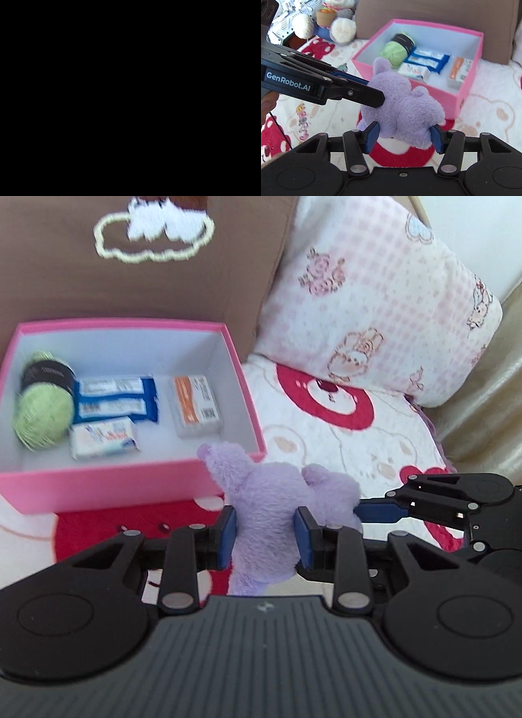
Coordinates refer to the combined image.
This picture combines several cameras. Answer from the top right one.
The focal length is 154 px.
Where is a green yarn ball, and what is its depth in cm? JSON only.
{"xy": [394, 51], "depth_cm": 43.2}
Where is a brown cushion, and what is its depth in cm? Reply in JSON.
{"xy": [435, 15], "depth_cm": 39.8}
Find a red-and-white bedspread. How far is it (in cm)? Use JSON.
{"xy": [507, 112], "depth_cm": 30.5}
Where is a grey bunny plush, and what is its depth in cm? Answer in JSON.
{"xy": [341, 1], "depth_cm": 56.1}
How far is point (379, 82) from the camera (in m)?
0.150
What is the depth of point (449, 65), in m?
0.421
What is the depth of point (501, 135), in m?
0.279
